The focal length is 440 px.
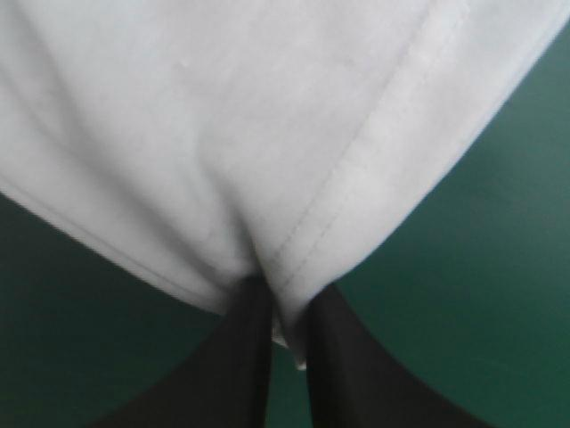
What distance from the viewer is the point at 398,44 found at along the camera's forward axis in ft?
0.316

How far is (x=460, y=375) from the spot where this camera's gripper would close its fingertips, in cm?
5.1

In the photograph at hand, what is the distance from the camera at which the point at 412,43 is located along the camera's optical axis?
0.096 metres

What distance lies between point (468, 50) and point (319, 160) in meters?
0.039

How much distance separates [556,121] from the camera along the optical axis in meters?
0.083

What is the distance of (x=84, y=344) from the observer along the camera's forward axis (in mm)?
119

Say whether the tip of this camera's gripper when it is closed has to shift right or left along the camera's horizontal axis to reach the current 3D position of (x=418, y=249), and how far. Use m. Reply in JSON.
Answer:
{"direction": "right", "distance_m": 0.030}

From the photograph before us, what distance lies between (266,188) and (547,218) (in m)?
0.061

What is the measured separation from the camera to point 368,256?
10.5 centimetres

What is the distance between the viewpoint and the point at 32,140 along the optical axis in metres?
0.099

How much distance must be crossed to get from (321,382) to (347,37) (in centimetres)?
7.3

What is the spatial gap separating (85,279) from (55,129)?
0.037 meters

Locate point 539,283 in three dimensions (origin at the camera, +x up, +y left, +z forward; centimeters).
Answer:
(-2.1, -5.9, 10.3)

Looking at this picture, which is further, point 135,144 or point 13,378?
point 13,378

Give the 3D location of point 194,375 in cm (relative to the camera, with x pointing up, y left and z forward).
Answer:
(-3.0, 1.5, 7.3)

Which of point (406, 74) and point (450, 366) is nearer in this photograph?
point (406, 74)

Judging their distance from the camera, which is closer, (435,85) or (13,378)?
(435,85)

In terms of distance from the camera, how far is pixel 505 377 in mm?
120

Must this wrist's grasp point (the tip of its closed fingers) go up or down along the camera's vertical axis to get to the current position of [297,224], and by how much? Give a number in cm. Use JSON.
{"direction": "up", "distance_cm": 2.5}

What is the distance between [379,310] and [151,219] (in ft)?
0.198

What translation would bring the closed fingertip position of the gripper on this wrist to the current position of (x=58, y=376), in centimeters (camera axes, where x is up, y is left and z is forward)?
(-2.0, 6.5, 0.4)

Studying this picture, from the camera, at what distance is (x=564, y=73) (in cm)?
8.0

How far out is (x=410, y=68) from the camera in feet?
0.319

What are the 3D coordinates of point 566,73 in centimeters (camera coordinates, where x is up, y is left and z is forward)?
(2.1, -5.1, 7.9)

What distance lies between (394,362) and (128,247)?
6.7 centimetres
